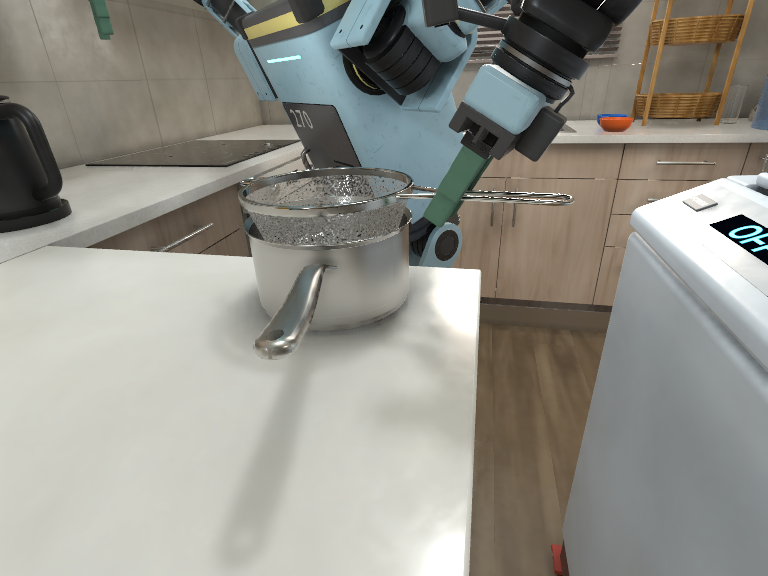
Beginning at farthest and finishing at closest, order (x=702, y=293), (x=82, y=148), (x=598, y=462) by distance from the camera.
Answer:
1. (x=82, y=148)
2. (x=598, y=462)
3. (x=702, y=293)

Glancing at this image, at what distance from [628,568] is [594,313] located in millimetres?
1586

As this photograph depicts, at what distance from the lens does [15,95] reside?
121.4cm

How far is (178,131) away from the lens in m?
1.868

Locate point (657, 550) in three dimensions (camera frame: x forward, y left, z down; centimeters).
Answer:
(53.2, -33.8, 32.5)

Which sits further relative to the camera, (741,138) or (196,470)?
(741,138)

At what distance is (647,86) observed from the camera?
2079 millimetres

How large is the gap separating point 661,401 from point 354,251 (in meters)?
0.448

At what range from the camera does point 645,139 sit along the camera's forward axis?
164.4cm

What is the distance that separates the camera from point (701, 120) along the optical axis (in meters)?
2.019

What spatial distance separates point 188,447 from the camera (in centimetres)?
29.6

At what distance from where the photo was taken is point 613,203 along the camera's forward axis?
1805mm

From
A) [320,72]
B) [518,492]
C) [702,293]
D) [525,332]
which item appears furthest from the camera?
[525,332]

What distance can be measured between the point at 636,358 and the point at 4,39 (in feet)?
5.592

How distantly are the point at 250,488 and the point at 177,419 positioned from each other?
95 mm

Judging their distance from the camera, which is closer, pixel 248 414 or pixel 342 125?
pixel 248 414

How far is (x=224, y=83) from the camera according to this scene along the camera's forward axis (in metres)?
2.171

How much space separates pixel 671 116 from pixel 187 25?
6.859ft

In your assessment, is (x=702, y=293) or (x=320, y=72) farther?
(x=320, y=72)

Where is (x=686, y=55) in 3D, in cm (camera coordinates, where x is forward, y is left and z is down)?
(199.6, -140.3, -107.8)

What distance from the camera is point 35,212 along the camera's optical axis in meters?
0.788

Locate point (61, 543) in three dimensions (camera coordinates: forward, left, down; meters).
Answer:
(0.236, 0.177, 0.140)

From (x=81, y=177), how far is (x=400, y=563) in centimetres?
139.9
